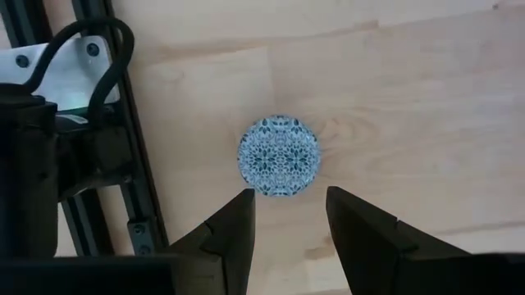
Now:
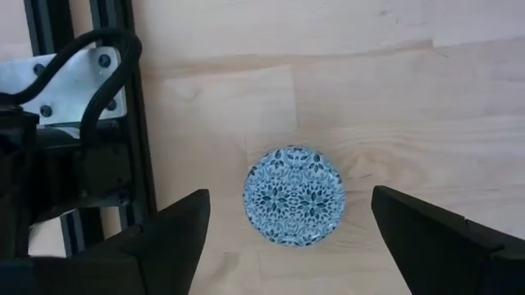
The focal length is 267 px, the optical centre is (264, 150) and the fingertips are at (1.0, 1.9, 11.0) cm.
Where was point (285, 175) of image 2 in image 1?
[272, 139]
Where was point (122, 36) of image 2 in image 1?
[107, 25]
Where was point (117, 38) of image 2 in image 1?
[102, 28]
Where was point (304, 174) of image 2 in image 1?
[287, 136]
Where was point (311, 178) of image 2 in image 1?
[293, 139]
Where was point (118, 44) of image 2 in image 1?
[104, 33]
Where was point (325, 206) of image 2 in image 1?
[305, 160]
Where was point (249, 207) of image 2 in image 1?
[244, 169]
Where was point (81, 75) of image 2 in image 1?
[70, 64]
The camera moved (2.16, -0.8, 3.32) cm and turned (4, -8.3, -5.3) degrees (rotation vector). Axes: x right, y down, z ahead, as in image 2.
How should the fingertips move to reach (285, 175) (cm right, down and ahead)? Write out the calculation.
Same point in image 1: (272, 139)
Lens distortion: small
Without the rotation = (272, 139) rotated by (-4, 8.3, 5.3) degrees = (311, 160)
Shift in x = 311 − 285 = 26 px
Pixels from centre = 311 − 264 = 47 px
Depth = (focal length × move right − pixels from centre × move ahead) ÷ shift = (267 × 2.16 − 47 × 3.32) ÷ 26 = (576.72 − 156.04) ÷ 26 = 420.68 ÷ 26 = 16.2 cm
Right of the camera = (x − centre x) × depth ÷ focal length = (285 − 264) × 16.2 ÷ 267 = 1.3 cm
Down from the camera = (y − centre y) × depth ÷ focal length = (175 − 150) × 16.2 ÷ 267 = 1.5 cm
From the fingertips = (right, down, depth) − fingertips = (1.3, 1.5, 16.2) − (1.0, 1.9, 11.0) = (0.3, -0.4, 5.2) cm
Between the fingers? no
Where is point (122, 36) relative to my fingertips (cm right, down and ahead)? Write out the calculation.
Same point in image 1: (107, 25)
Lens distortion: small
Without the rotation = (107, 25) rotated by (-4, 8.3, 5.3) degrees = (169, 43)
Shift in x = 169 − 122 = 47 px
Pixels from centre = 169 − 264 = -95 px
Depth = (focal length × move right − pixels from centre × move ahead) ÷ shift = (267 × 2.16 − (-95) × 3.32) ÷ 47 = (576.72 − (-315.4)) ÷ 47 = 892.12 ÷ 47 = 19.0 cm
Right of the camera ≈ -10.3 cm
Down from the camera ≈ -8.2 cm
From the fingertips = (right, down, depth) − fingertips = (-10.3, -8.2, 19.0) − (1.0, 1.9, 11.0) = (-11.3, -10.1, 8.0) cm
Between the fingers? no
